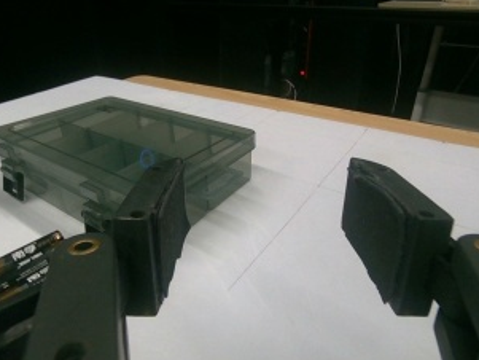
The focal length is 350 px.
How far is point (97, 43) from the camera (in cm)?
110.4
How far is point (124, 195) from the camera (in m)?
0.20
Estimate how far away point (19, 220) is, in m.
0.27
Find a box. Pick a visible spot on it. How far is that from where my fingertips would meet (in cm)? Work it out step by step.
Where the fingertips would meet: at (265, 197), depth ≈ 11.2 cm
Box: at (66, 156), depth ≈ 24.9 cm
Forward = object depth - fingertip depth = 24.9 - 11.2 = 13.7 cm
Right of the fingertips ≈ -13.3 cm
Down from the fingertips ≈ -2.1 cm
Distance = sqrt(forward^2 + right^2 + down^2) = sqrt(13.7^2 + (-13.3)^2 + (-2.1)^2) = 19.2 cm
